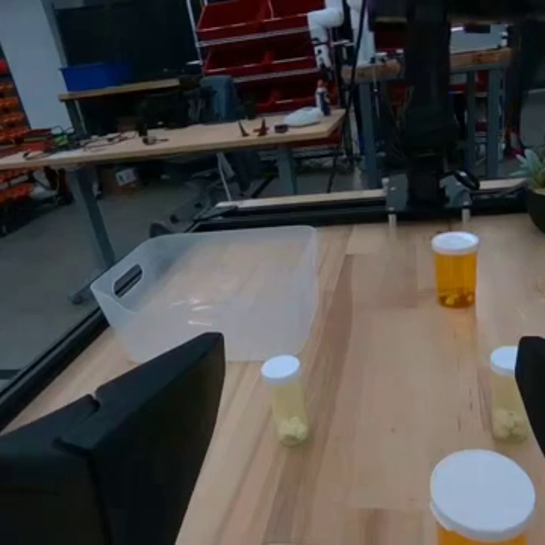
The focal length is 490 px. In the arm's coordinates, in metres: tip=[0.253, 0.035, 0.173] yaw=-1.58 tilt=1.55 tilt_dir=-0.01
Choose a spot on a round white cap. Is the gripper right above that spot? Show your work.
Round white cap: pixel (456, 242)
Where the gripper would land: below the image
Gap right in the image ~ 0.093 m
Gap up in the image ~ 0.356 m
Image right, in the arm's axes = (cos(yaw), sin(yaw)) = (cos(-1.58), sin(-1.58)) = (-0.009, -1.000)
Image up, in the arm's axes = (-sin(yaw), cos(yaw)) = (1.000, -0.009)
Move = gap right * image right + gap up * image up = 0.093 * (-0.009, -1.000) + 0.356 * (1.000, -0.009) = (0.355, -0.096) m
Goal = tip + move = (0.253, 0.035) + (0.355, -0.096) = (0.608, -0.061) m
Distance to move = sqrt(0.355**2 + (-0.096)**2) = 0.368 m
Lined up (within 0.02 m)? 0.368 >= 0.02, so no
